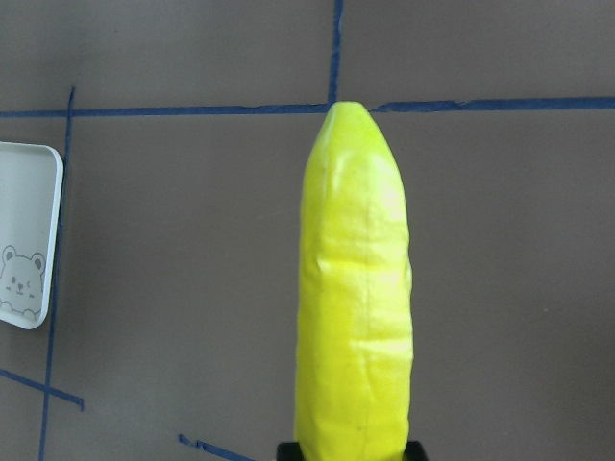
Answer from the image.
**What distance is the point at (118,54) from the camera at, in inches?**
Approximately 23.3 in.

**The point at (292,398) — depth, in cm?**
47.6 cm from the camera.

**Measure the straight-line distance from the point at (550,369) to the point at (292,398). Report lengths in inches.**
My estimate is 9.9 in.

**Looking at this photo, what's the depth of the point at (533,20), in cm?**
The camera is 38.9 cm from the point at (533,20).

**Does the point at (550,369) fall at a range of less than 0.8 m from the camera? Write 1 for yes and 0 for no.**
1

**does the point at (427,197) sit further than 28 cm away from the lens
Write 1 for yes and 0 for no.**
1

